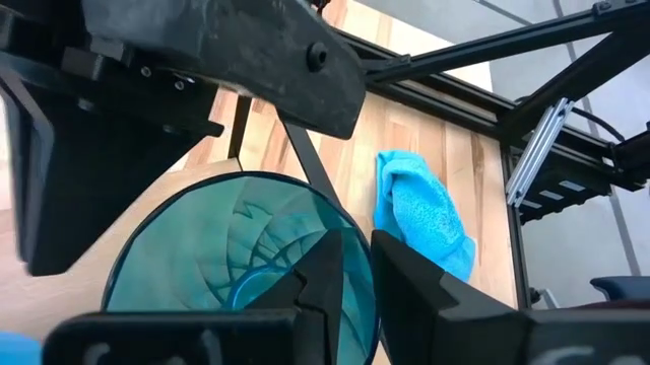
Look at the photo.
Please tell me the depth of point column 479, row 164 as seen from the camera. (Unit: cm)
Approximately 47.2 centimetres.

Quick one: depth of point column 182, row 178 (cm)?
Approximately 28.2 centimetres.

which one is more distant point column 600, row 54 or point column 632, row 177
Point column 632, row 177.

